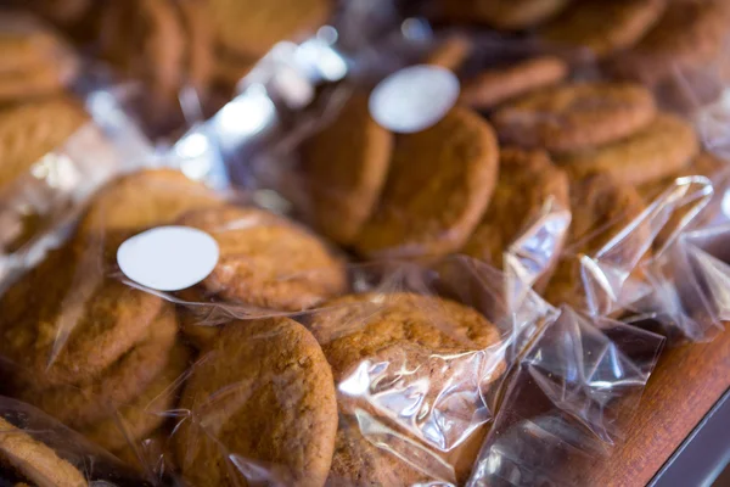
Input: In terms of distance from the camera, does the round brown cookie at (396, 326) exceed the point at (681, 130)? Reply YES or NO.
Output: NO
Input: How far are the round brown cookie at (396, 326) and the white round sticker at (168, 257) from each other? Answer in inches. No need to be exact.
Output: roughly 3 in
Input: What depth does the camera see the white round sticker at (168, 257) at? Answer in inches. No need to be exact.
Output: roughly 12 in
